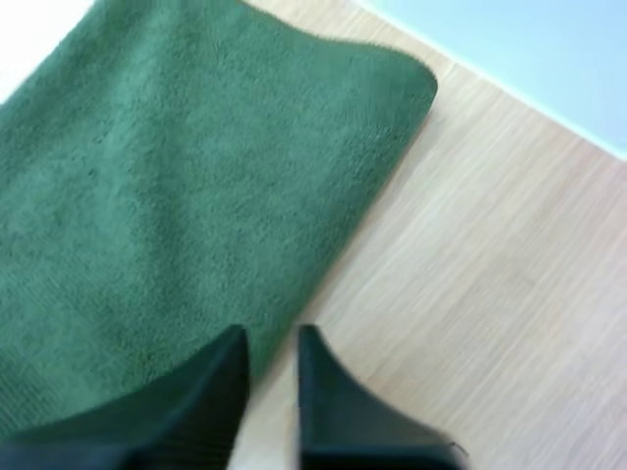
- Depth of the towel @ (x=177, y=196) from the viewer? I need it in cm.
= 18.4
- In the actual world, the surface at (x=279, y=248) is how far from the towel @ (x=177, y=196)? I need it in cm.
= 5.8
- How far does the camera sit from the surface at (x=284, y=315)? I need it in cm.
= 16.5
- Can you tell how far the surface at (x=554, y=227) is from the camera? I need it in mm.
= 178
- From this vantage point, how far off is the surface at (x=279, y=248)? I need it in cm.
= 17.2
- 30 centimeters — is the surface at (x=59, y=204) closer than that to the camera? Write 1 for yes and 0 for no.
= 1
